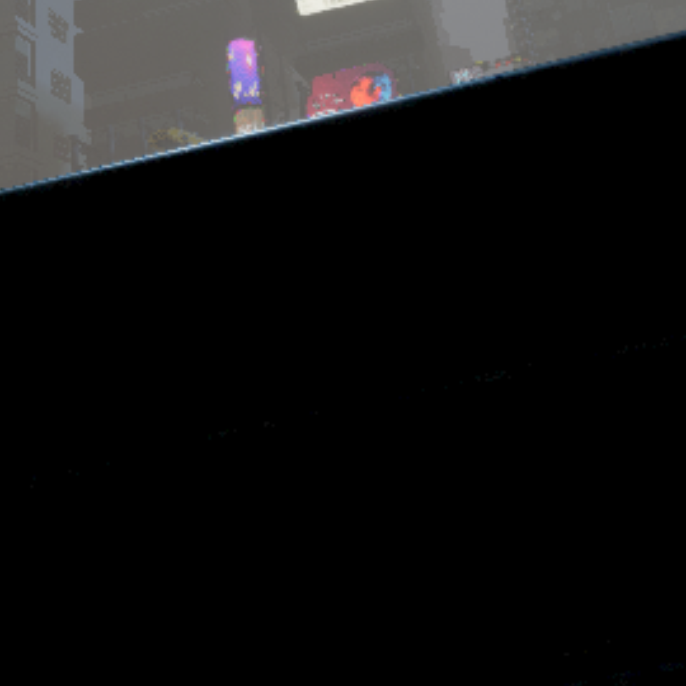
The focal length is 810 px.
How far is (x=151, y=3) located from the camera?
63315 mm

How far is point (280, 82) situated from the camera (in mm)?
63913

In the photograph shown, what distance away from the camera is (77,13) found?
64352mm

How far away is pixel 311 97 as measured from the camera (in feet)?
184

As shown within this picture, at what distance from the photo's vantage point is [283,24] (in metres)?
60.8
